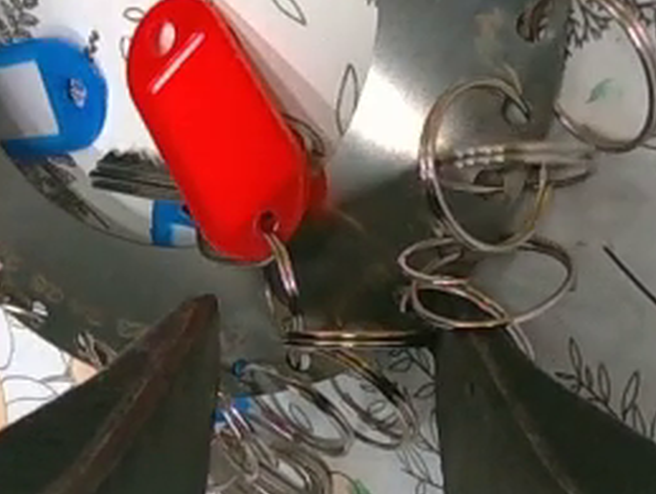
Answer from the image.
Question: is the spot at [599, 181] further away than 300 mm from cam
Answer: No

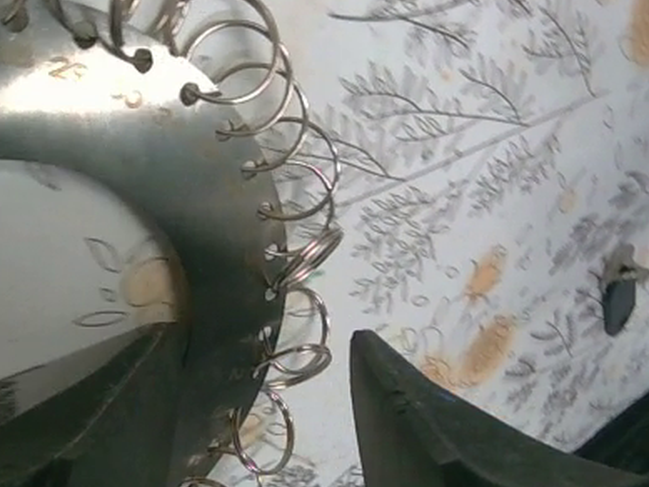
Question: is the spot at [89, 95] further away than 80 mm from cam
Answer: Yes

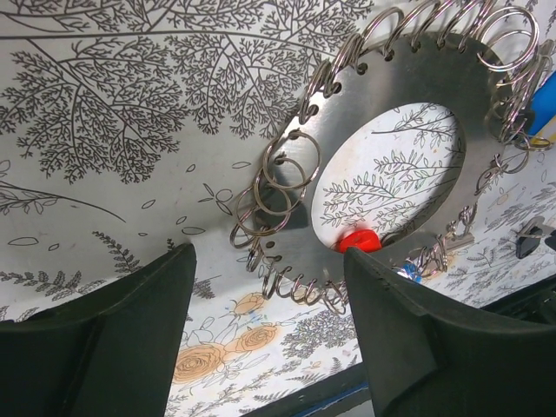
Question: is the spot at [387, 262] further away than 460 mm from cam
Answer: No

